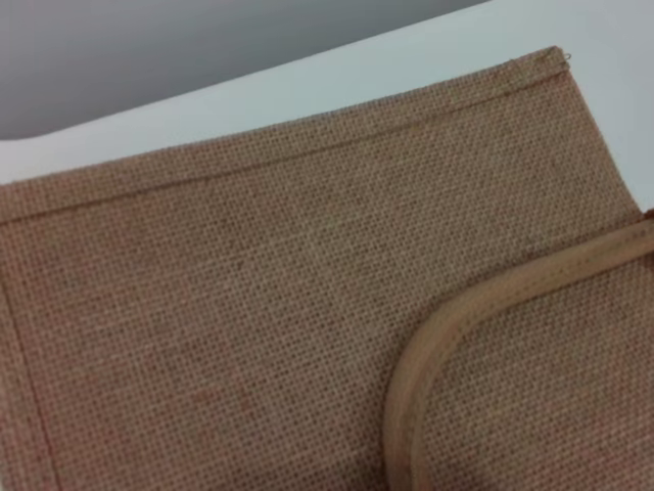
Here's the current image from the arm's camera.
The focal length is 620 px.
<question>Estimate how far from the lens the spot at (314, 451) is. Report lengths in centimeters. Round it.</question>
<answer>20 cm</answer>
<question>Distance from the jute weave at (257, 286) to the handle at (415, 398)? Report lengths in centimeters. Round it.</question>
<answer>7 cm</answer>
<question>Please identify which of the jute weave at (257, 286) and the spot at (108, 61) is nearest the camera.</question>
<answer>the jute weave at (257, 286)</answer>
